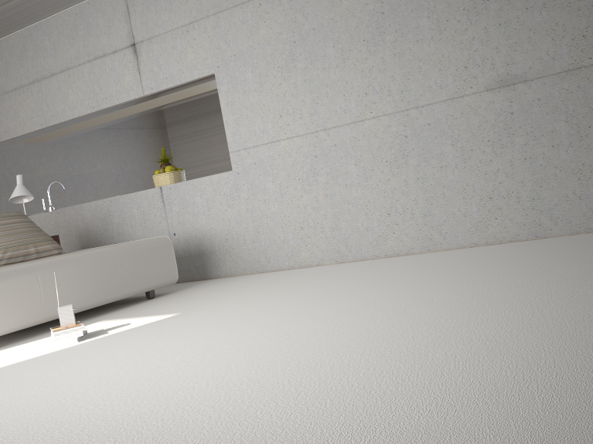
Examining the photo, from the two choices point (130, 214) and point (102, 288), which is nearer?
point (102, 288)

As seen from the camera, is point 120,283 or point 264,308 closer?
point 264,308

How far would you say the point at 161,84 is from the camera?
688cm

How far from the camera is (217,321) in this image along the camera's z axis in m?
4.11

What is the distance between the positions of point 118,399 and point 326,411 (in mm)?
1005

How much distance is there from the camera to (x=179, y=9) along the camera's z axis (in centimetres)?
664

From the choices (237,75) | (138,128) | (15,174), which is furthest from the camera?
(138,128)

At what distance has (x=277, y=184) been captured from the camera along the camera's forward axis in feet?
20.7

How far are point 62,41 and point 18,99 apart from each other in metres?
1.00

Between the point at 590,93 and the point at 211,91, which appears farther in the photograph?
the point at 211,91

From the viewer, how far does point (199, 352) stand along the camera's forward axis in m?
3.29

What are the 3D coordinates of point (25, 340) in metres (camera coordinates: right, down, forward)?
(-1.90, 0.83, 4.87)

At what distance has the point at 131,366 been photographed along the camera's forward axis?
326 centimetres

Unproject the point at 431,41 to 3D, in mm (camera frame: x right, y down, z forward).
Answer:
(1077, -1440, 5362)

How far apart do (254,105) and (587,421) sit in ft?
16.7

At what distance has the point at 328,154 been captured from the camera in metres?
5.98

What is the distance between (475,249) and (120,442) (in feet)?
12.0

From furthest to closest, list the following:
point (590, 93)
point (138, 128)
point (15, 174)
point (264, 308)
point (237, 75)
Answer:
point (138, 128)
point (15, 174)
point (237, 75)
point (590, 93)
point (264, 308)

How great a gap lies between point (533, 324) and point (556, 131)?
2785 millimetres

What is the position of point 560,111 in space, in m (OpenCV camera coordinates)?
(1.93, -0.81, 4.93)

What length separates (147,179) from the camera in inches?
461

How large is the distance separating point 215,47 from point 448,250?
9.59 ft

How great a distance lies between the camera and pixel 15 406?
9.50 feet
